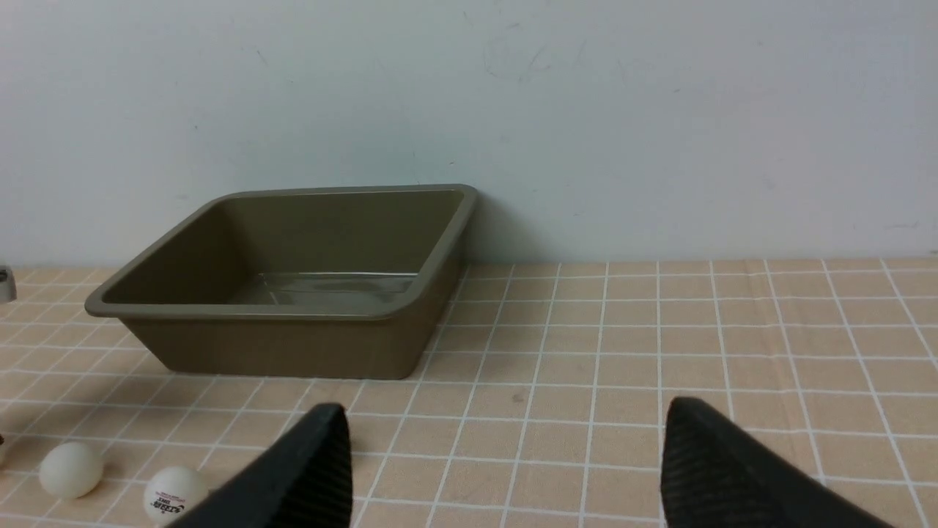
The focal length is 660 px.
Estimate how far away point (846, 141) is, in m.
0.563
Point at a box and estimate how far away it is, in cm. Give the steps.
Position in the image: (278, 347)
Opposite edges: (95, 290), (459, 281)
Size in pixels = sqrt((459 - 95)^2 + (290 - 281)^2) = 364 px
Physical size ≈ 32.5 cm
Depth = focal length * physical size / size in pixels = 660 * 32.5 / 364 = 58.9 cm
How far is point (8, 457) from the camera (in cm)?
55.1
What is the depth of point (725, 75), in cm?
55.6
